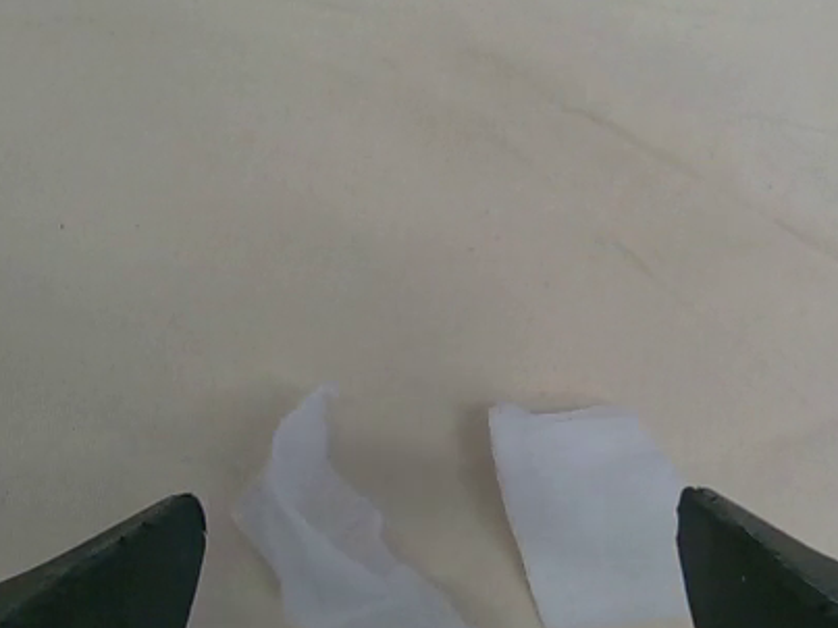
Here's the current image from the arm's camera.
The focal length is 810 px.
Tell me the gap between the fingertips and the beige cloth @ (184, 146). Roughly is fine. approximately 11 cm
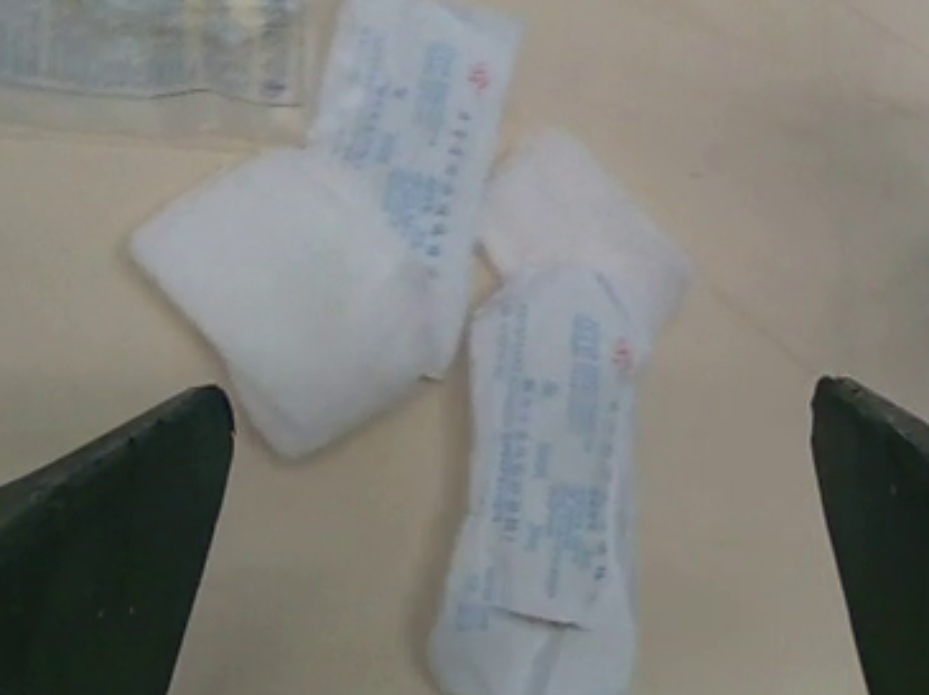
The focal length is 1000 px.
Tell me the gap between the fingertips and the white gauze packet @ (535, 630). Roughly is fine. approximately 11 cm
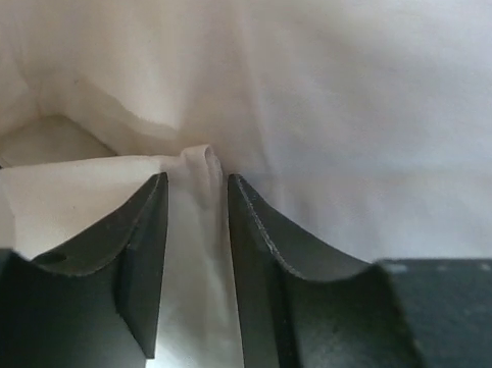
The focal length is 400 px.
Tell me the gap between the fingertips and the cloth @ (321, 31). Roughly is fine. approximately 7 cm
